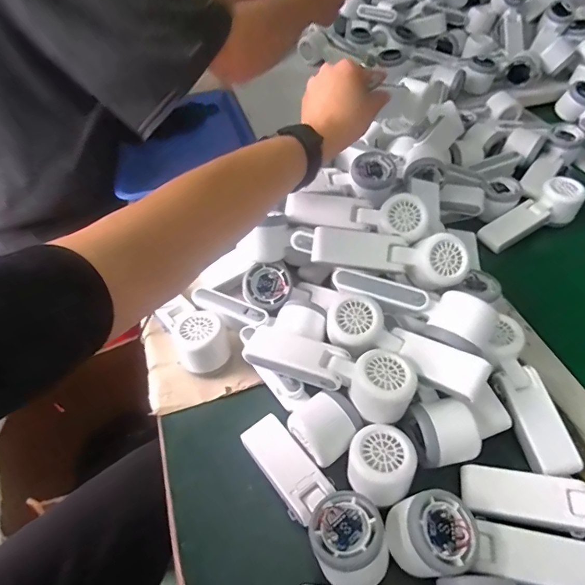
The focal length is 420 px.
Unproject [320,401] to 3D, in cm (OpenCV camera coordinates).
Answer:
(2.7, 10.5, 40.1)

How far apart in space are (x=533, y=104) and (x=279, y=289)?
0.778 m

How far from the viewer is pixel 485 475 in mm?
380

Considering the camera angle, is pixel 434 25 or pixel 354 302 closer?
pixel 354 302

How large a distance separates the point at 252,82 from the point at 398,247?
66.9 centimetres

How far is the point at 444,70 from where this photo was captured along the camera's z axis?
82.5 cm

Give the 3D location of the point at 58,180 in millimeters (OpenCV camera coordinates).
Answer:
(-381, -182, 675)

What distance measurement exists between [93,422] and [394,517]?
91.3cm

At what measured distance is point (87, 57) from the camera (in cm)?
57.1

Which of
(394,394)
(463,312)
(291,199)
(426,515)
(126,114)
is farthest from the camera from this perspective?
(126,114)

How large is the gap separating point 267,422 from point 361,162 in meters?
0.344

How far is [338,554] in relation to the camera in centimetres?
31.1

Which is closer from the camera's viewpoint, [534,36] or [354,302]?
[354,302]

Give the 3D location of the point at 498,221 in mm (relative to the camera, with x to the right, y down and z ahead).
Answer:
(303, -105, 616)

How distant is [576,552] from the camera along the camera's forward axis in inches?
13.33

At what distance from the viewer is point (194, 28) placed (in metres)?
0.516

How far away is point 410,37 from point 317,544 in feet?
3.378

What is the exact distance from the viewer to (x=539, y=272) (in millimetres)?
634

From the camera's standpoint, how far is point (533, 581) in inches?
12.81

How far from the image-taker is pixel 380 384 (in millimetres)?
370

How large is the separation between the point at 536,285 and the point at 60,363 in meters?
0.639

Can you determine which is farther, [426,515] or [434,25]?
[434,25]

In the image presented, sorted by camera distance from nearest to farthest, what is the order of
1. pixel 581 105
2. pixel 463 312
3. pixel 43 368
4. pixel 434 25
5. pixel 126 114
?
1. pixel 43 368
2. pixel 463 312
3. pixel 126 114
4. pixel 581 105
5. pixel 434 25
